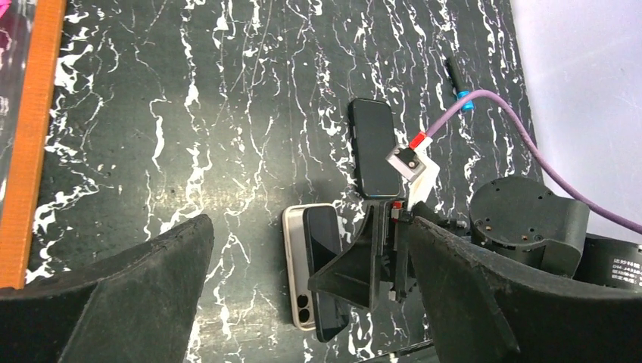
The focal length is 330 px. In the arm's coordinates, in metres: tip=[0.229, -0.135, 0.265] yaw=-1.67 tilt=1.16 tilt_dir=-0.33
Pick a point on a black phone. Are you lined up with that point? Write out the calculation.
Black phone: pixel (369, 111)
Where the gripper would land if lowered vertically: (206, 243)
Error right in the picture: about 0.219 m
Error up in the picture: about 0.202 m
Picture right, in the arm's axes = (cos(yaw), sin(yaw)) = (cos(-1.67), sin(-1.67)) = (-0.099, -0.995)
Picture up, in the arm's axes = (-sin(yaw), cos(yaw)) = (0.995, -0.099)
Move = error right * picture right + error up * picture up = 0.219 * (-0.099, -0.995) + 0.202 * (0.995, -0.099) = (0.179, -0.238) m
New position = tip + move = (0.229, -0.135) + (0.179, -0.238) = (0.408, -0.373) m
Distance to move = sqrt(0.179^2 + (-0.238)^2) = 0.298 m
Lined up (within 0.02 m)? 0.298 >= 0.02, so no
